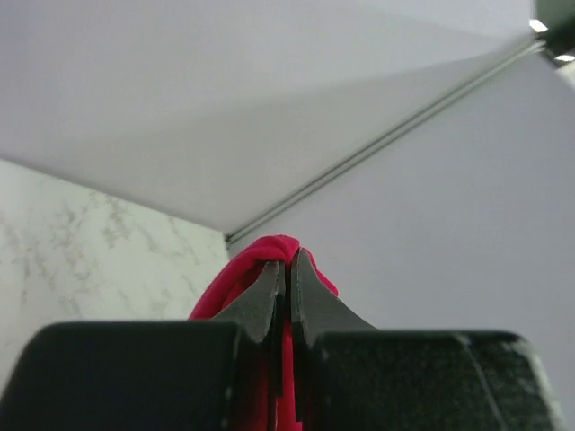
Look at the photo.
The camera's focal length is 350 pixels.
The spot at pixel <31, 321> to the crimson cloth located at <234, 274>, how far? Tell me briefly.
55.2 cm or so.
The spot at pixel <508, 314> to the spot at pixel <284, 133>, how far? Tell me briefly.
59.6 cm or so.
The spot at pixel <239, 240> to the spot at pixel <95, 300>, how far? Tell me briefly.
52.9 cm or so.
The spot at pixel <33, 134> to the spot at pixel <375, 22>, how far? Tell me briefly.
63.1 cm or so.
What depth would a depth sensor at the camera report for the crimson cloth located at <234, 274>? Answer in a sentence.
I'd say 13.6 cm.
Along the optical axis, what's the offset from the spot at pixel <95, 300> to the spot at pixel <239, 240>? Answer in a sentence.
Depth difference is 49.1 cm.
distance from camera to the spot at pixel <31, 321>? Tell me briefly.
52.3 cm from the camera.
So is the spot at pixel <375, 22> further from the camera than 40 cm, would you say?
Yes
